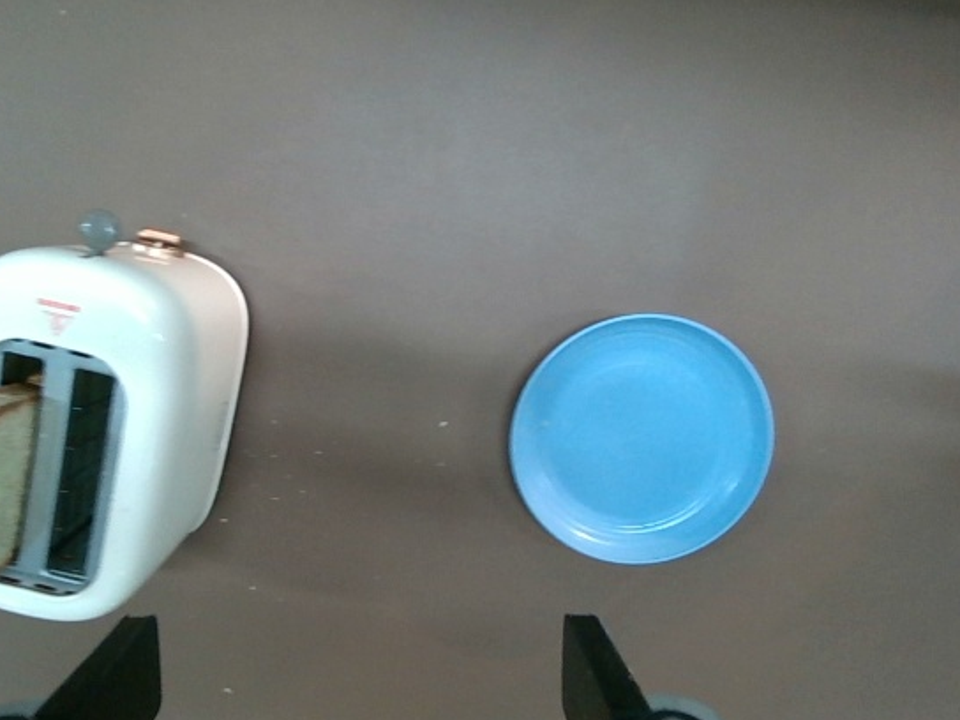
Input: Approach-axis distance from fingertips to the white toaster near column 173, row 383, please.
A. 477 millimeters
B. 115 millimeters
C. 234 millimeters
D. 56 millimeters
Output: C
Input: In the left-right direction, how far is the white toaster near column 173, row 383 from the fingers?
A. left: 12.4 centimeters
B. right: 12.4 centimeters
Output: A
